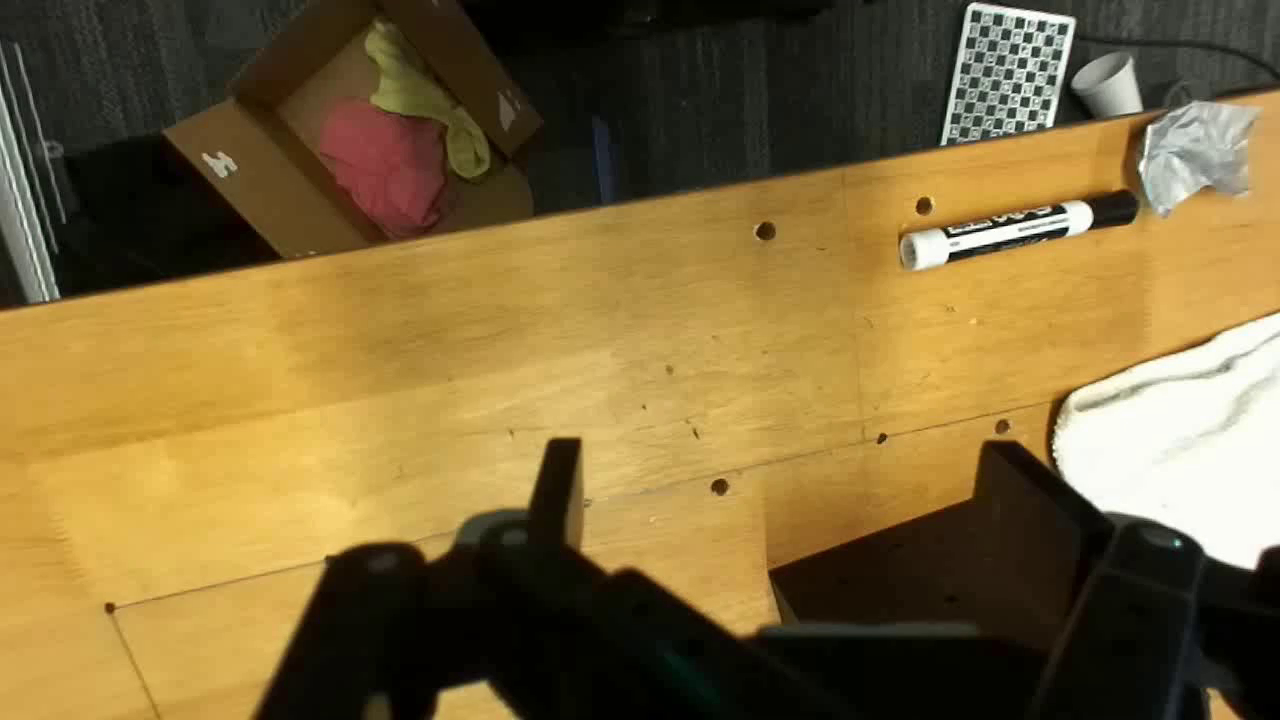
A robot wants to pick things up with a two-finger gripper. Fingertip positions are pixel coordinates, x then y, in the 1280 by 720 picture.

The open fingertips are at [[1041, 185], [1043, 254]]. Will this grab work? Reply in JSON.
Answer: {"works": true}

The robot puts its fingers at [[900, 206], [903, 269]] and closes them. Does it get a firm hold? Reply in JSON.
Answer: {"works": false, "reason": "off_balance"}

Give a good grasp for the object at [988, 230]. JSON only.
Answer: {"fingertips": [[1010, 189], [1013, 264]]}

